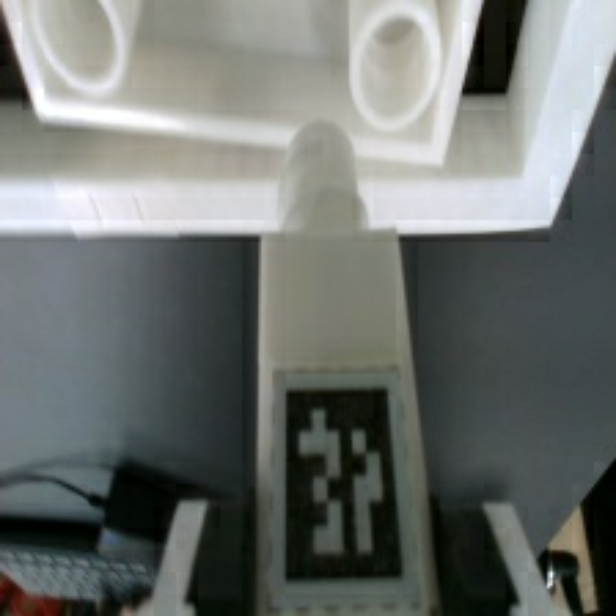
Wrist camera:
Prompt: which one is more distant the round socket at (408,61) or the point at (116,446)
Response: the point at (116,446)

Prompt: what's the real distance the point at (207,438) to the round socket at (408,61)
Roughly is fine. Spell it out.
Response: twenty-seven centimetres

Prompt: How far away does the point at (529,350) sit from the point where this was shot? Roughly is fine. Spell it out.
Response: thirty centimetres

Prompt: which one is more distant the point at (166,89) or the point at (471,394)
Response: the point at (471,394)

Prompt: Which is the far one, the point at (268,122) or the point at (97,416)?
Response: the point at (97,416)

Prompt: How far is the point at (268,122) from the point at (166,89)? Roughly is fine. Spell it out.
Response: four centimetres

Prompt: Estimate the camera's range to the point at (207,438). Roughly is fine. Spell it out.
Response: thirty-eight centimetres

